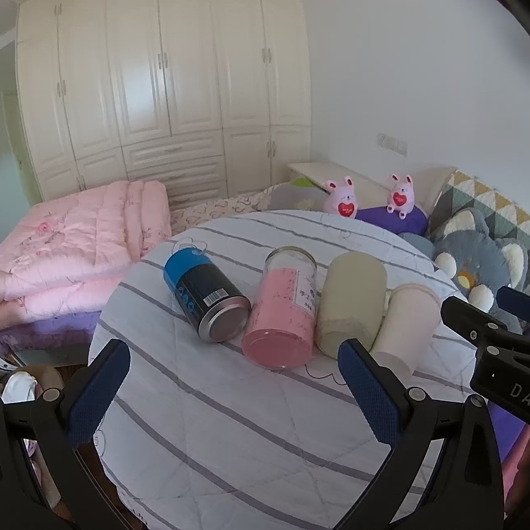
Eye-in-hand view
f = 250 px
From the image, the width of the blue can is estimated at 6 cm.
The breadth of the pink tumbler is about 6 cm.
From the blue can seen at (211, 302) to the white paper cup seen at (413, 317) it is 21 cm.
